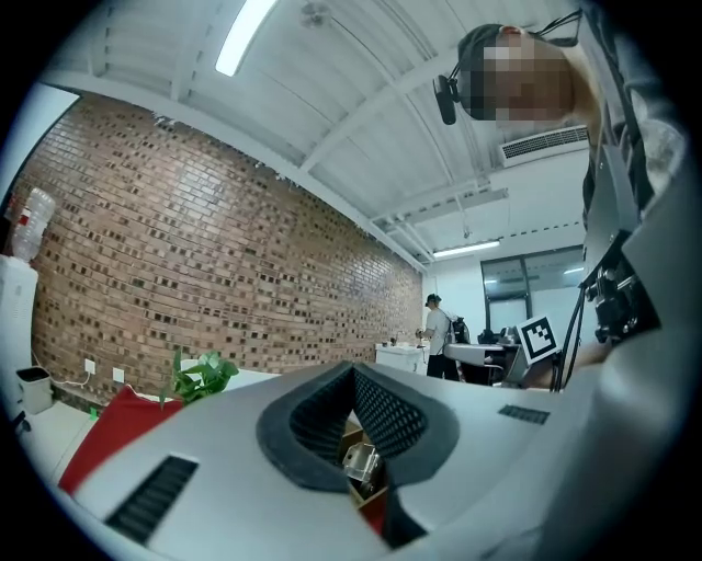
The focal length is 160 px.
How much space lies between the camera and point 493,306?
366.0cm

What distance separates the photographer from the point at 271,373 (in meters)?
1.496

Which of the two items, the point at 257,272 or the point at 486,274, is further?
the point at 486,274

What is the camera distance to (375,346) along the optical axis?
2835mm

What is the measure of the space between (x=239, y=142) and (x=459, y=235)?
15.482ft

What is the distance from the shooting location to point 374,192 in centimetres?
282.9

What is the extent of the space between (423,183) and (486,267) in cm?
335.7

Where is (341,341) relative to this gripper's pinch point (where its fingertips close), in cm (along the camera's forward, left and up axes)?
(215.1, 15.5, -84.1)

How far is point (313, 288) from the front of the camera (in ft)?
6.622

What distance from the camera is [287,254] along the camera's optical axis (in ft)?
5.998

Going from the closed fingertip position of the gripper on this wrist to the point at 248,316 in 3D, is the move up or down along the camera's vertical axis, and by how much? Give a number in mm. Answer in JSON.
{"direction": "down", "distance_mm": 310}

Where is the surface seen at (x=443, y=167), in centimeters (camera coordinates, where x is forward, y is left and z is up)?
(196.9, -133.3, 162.6)

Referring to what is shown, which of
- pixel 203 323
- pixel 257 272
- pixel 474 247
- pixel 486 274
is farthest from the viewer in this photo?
pixel 486 274

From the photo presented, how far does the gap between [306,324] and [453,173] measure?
3.101 metres

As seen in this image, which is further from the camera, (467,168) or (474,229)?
(474,229)

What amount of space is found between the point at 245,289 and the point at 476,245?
437.0 cm

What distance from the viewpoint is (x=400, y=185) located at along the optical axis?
2.598m

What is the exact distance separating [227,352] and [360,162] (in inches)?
115.43

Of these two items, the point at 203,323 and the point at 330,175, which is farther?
the point at 330,175

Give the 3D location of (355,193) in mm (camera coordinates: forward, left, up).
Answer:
(2894, -72, 1591)

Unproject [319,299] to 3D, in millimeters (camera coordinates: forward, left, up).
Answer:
(2074, 411, -271)

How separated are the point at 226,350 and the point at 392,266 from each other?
328.3 centimetres

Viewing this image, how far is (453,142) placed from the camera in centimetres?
164.7

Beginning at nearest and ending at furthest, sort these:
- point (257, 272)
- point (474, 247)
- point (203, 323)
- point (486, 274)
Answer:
1. point (203, 323)
2. point (257, 272)
3. point (474, 247)
4. point (486, 274)

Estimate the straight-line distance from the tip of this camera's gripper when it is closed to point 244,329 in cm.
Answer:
168.9

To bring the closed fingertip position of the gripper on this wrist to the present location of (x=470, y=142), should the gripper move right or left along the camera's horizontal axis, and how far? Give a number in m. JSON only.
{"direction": "right", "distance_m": 1.576}

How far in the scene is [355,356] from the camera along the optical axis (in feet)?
8.002
